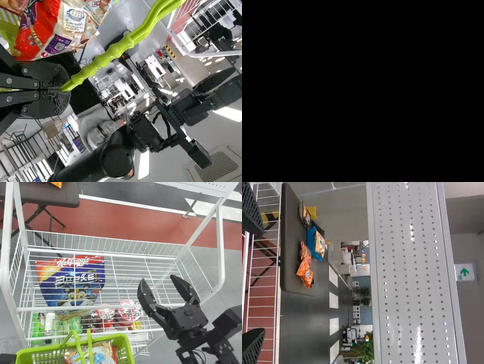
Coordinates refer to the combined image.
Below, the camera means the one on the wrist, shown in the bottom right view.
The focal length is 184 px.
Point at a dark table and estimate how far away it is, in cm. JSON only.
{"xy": [291, 244], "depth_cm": 129.8}
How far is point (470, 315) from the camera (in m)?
2.20
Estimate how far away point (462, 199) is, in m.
1.62
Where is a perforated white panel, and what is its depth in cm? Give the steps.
Pixel: (414, 286)
Opposite edges: (371, 284), (455, 279)
Span in the image = √((455 − 371)² + (284 − 279)²) = 84 px
True span ≈ 19.1 cm
Distance from the camera = focal length × true span ÷ span in the image = 184 × 19.1 ÷ 84 = 41.8 cm
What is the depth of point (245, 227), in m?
0.14
